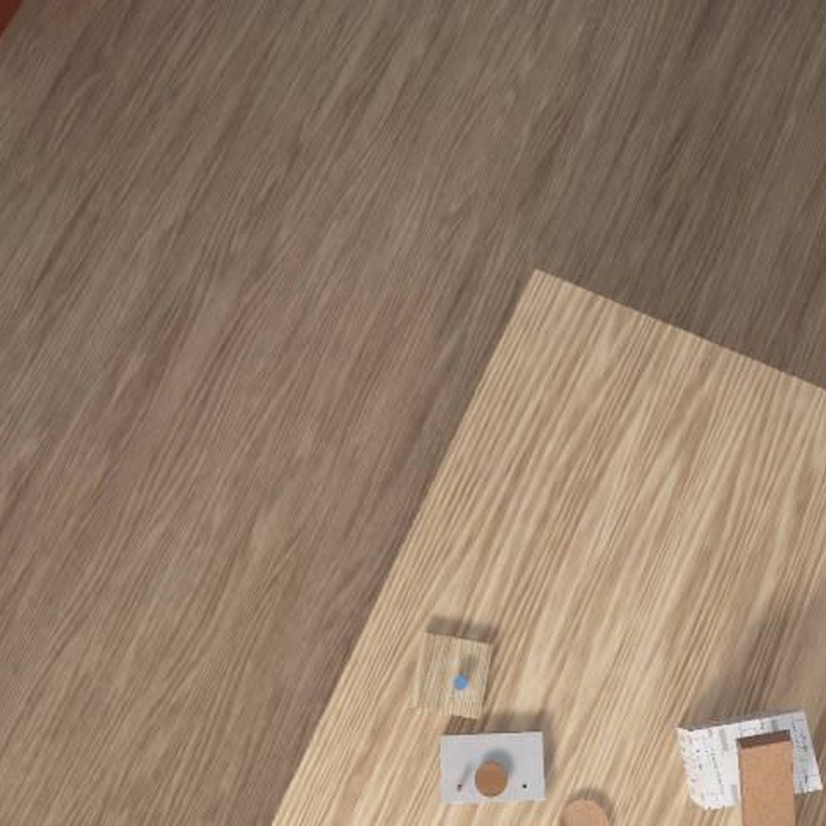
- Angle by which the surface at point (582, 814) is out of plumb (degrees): 89
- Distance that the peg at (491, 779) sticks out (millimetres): 9
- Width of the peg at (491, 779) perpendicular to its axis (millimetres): 33
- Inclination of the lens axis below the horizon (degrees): 75
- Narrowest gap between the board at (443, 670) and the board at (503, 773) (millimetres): 14
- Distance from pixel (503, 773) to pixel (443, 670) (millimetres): 118
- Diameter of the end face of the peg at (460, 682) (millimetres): 14
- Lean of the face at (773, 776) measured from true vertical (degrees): 54
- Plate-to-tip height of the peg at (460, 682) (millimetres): 15
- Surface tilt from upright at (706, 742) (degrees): 90
